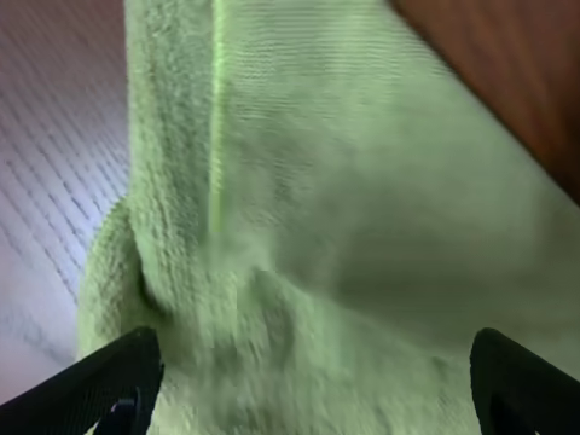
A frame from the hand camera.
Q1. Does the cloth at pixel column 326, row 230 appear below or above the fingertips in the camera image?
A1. Above

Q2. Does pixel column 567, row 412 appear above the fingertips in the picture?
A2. No

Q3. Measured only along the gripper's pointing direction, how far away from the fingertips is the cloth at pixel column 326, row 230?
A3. Around 7.9 centimeters

